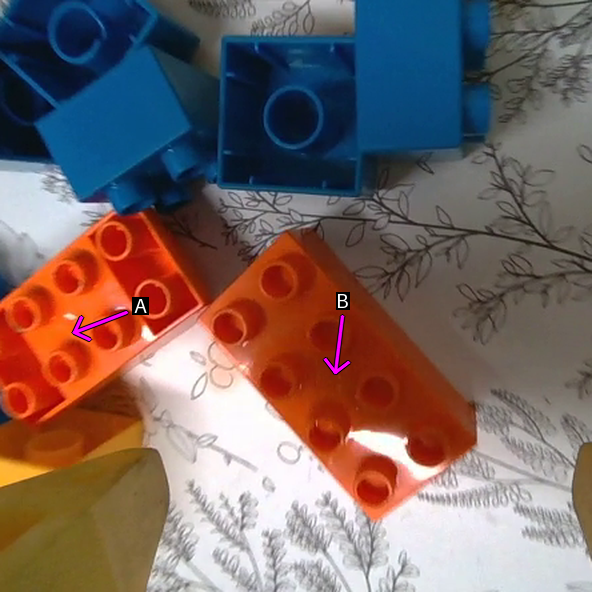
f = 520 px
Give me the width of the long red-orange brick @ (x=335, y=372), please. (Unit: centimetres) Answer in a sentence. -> The long red-orange brick @ (x=335, y=372) is approximately 3.4 cm in width.
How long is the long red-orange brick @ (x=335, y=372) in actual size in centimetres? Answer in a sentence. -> Based on the photo, the length of the long red-orange brick @ (x=335, y=372) is estimated at 6.2 cm.
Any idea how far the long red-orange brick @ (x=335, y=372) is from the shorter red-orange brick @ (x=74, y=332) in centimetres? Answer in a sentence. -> The straight-line distance between the long red-orange brick @ (x=335, y=372) and the shorter red-orange brick @ (x=74, y=332) is 6.7 cm.
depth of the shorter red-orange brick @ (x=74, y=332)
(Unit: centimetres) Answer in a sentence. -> Judging by eye, the shorter red-orange brick @ (x=74, y=332) is 12.8 cm from the camera.
